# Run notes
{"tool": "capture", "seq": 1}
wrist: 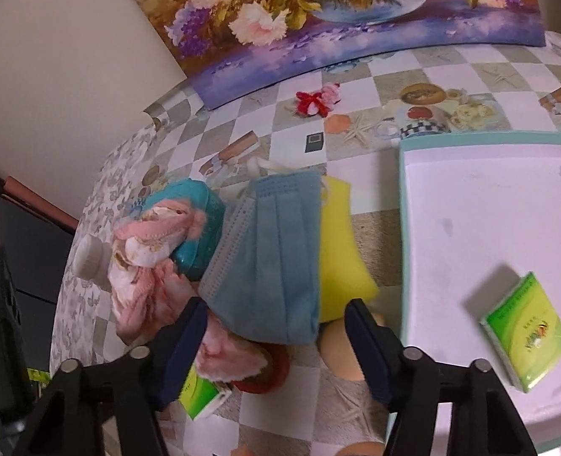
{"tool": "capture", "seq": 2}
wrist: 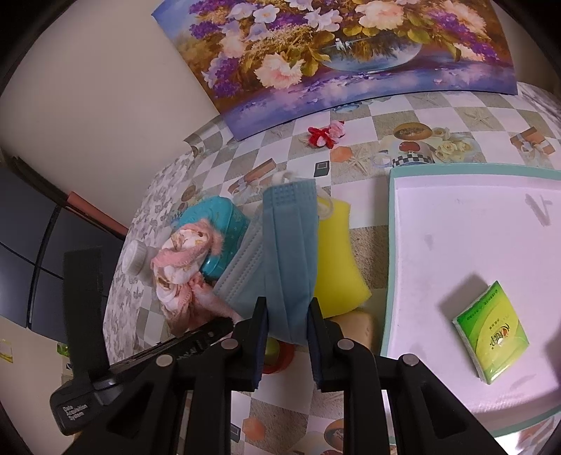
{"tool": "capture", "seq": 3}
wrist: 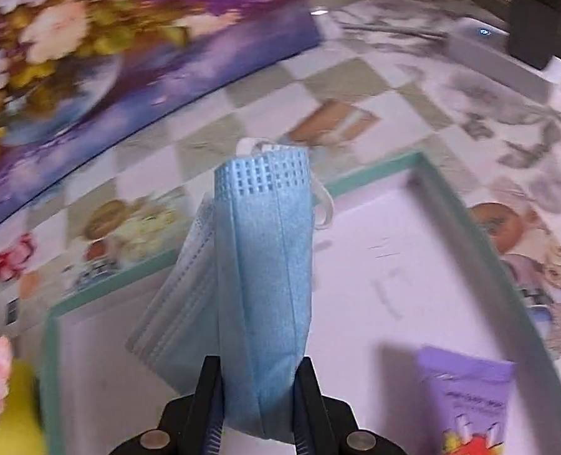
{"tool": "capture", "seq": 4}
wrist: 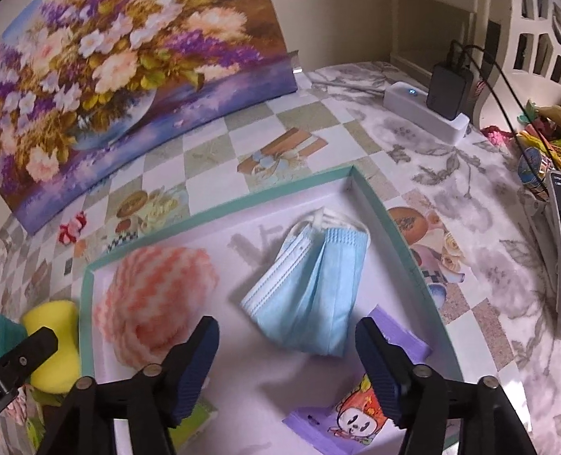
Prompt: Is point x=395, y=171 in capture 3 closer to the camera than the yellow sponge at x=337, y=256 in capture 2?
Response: no

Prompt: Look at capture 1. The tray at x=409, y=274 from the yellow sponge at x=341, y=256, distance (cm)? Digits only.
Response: 4.7

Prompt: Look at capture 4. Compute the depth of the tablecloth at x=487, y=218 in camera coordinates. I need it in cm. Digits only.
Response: 19.1

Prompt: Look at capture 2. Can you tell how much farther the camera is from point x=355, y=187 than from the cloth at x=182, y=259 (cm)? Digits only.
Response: 8.5

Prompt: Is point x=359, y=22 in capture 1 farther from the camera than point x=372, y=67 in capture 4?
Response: no

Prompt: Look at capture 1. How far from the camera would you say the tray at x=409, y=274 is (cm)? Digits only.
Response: 14.7

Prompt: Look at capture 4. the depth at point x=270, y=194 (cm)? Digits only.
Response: 21.9

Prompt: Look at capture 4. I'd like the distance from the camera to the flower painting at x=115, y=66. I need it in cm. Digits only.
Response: 25.1

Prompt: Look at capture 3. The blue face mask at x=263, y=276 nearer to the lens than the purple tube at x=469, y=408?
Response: yes

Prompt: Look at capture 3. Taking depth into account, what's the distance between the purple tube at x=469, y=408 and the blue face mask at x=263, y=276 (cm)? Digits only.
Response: 12.0

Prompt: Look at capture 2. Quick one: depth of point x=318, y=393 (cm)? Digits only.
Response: 15.8

